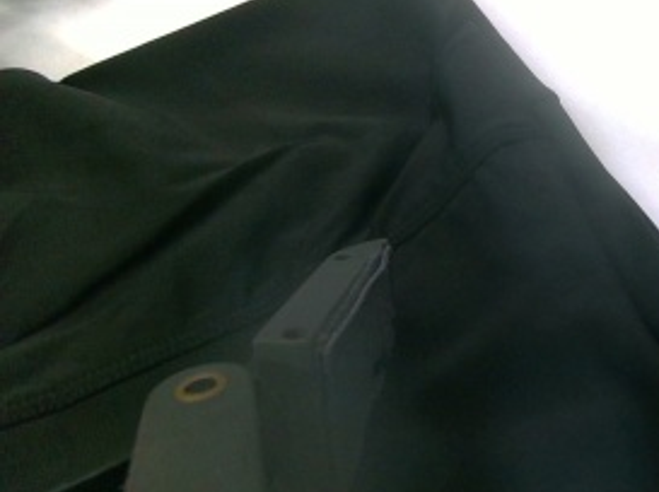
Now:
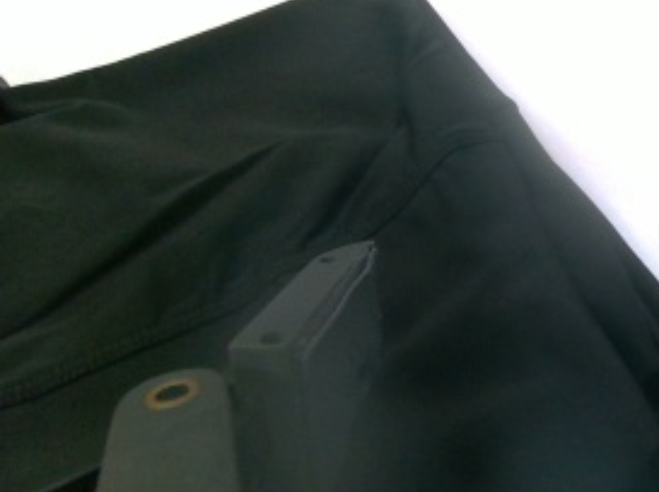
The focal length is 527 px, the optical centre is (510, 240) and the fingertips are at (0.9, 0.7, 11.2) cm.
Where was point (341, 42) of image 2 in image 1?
[362, 21]
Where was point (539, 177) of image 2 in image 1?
[586, 176]
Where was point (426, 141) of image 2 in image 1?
[465, 135]
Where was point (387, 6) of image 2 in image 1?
out of view
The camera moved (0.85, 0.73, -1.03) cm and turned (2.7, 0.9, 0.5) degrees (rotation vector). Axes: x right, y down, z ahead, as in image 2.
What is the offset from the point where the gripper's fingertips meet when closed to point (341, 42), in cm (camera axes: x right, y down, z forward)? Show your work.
Match in image 1: (362, 21)
Lens distortion: small
Corrected for the turn = (362, 21) rotated by (-2.7, -0.9, -0.5) degrees = (354, 50)
Disparity in x = 354 − 341 = 13 px
Pixels from centre = 354 − 510 = -156 px
Depth = (focal length × move right − pixels from centre × move ahead) ÷ disparity = (527 × 0.85 − (-156) × (-1.03)) ÷ 13 = (447.95 − 160.68) ÷ 13 = 287.27 ÷ 13 = 22.1 cm
Right of the camera = (x − centre x) × depth ÷ focal length = (341 − 510) × 22.1 ÷ 527 = -7.1 cm
Down from the camera = (y − centre y) × depth ÷ focal length = (42 − 240) × 22.1 ÷ 527 = -8.3 cm
Offset = (right, down, depth) − fingertips = (-7.1, -8.3, 22.1) − (0.9, 0.7, 11.2) = (-8.0, -9.0, 10.9) cm
Would the fingertips close on that exact spot? no
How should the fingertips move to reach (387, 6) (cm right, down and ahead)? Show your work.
Match in image 1: out of view, so can't triangulate
Depth ≈ 22.6 cm
Right of the camera = (x − centre x) × depth ÷ focal length = (387 − 510) × 22.6 ÷ 527 = -5.3 cm
Down from the camera = (y − centre y) × depth ÷ focal length = (6 − 240) × 22.6 ÷ 527 = -10.0 cm
Offset = (right, down, depth) − fingertips = (-5.3, -10.0, 22.6) − (0.9, 0.7, 11.2) = (-6.2, -10.7, 11.4) cm
Would the fingertips close on that exact spot? no
